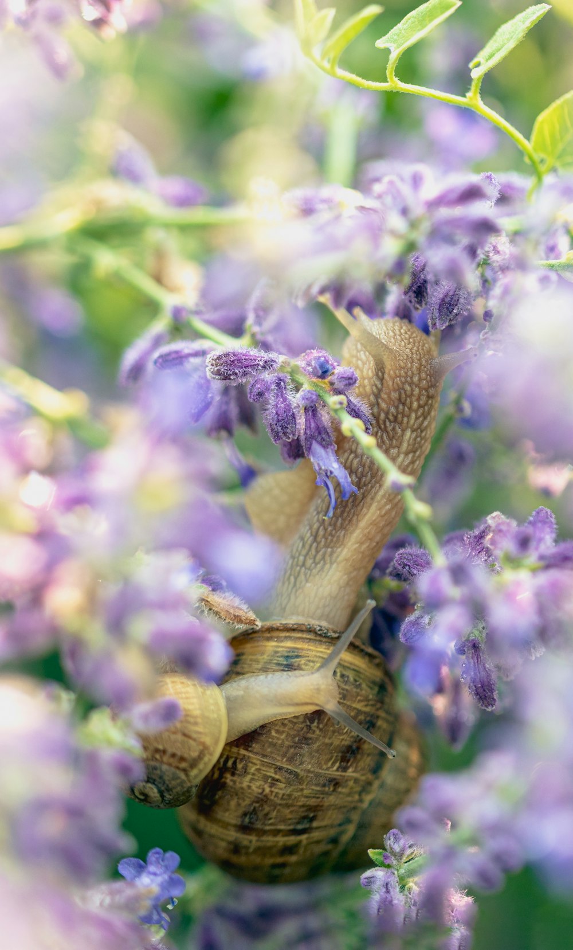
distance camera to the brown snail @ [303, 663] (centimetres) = 15
